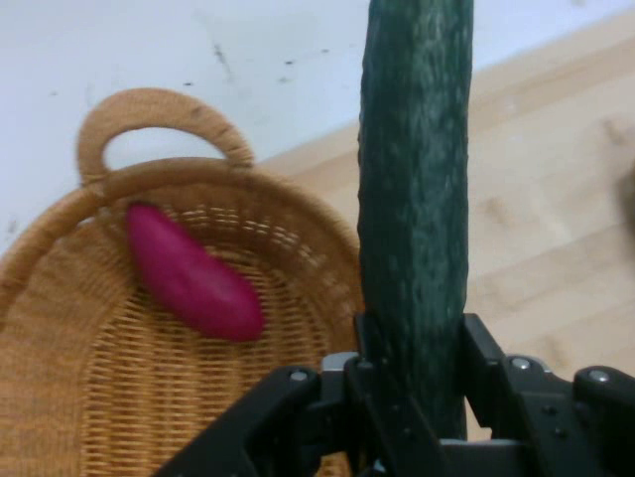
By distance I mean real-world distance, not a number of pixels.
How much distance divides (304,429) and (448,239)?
64 millimetres

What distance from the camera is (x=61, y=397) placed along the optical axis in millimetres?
394

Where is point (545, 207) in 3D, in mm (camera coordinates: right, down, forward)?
(153, -21, 408)

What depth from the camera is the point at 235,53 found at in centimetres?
48.2

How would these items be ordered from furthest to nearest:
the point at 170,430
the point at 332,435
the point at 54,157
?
the point at 54,157 > the point at 170,430 > the point at 332,435

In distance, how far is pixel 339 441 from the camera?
0.443 feet

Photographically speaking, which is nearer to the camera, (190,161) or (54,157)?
(190,161)

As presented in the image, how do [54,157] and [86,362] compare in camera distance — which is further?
[54,157]

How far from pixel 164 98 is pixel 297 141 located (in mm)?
139

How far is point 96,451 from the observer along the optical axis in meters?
0.39

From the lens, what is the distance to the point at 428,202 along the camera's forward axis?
158 millimetres

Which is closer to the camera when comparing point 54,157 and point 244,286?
point 244,286

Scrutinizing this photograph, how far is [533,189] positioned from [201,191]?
8.79 inches

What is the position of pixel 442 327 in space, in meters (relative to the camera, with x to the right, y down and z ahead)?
(0.033, 0.024, 0.160)

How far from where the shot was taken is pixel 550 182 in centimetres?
41.2

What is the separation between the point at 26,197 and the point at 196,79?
0.16m

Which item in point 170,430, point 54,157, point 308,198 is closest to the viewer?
point 308,198

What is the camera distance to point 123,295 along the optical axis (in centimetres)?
41.8

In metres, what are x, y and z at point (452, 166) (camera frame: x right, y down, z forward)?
(0.036, -0.019, 0.161)

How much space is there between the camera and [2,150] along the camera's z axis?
1.597 ft

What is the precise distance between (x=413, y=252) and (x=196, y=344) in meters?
0.28

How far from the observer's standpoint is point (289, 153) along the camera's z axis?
44.8cm

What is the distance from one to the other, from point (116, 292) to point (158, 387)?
7.1 centimetres
